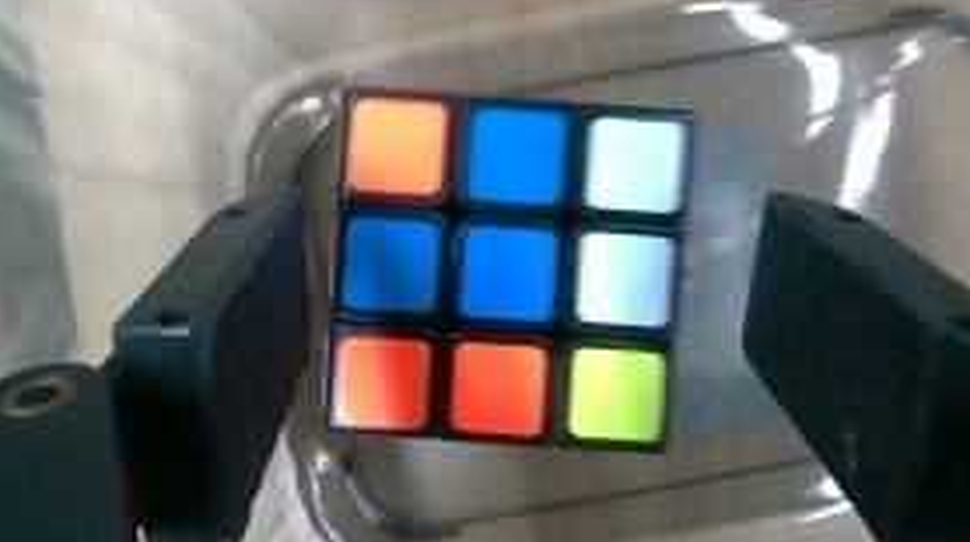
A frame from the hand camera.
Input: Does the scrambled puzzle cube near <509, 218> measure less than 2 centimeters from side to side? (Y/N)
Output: N
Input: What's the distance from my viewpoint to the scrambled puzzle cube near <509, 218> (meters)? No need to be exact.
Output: 0.10
